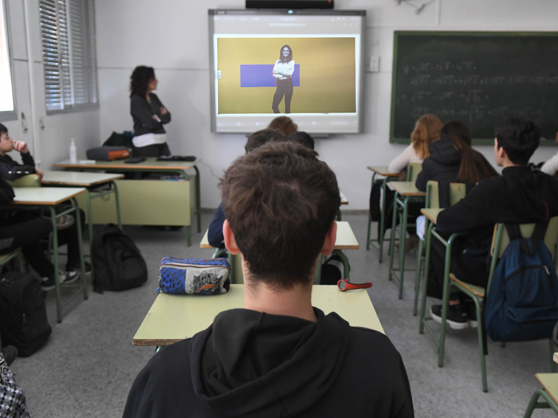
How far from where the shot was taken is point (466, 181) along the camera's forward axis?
3.01 meters

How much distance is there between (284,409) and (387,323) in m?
2.47

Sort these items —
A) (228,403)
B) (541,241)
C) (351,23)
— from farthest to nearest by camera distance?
(351,23)
(541,241)
(228,403)

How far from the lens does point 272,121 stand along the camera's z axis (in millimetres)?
3733

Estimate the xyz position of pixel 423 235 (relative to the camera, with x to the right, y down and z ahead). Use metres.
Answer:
(0.87, 0.16, 2.99)

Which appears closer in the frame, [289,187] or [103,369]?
[289,187]

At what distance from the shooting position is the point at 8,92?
3577 mm

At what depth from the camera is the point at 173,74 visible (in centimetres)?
545

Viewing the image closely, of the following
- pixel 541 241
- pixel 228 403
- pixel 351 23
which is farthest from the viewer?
pixel 351 23

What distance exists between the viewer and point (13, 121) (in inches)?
142

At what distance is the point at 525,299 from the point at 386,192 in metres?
2.20

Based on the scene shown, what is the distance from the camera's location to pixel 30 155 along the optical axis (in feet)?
11.2

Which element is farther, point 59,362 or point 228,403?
point 59,362

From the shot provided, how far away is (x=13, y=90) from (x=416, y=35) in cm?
391

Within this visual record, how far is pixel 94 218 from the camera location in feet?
14.5

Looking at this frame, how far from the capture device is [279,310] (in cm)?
73

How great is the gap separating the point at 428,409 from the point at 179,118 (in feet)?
14.0

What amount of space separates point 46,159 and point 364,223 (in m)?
3.14

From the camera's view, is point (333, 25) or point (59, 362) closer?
point (59, 362)

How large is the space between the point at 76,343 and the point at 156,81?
2959mm

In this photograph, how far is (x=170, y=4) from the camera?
5287mm

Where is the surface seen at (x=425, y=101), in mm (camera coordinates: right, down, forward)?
(1605, -1173, 5423)

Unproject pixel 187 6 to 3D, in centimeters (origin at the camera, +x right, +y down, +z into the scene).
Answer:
(-97, -215, 529)
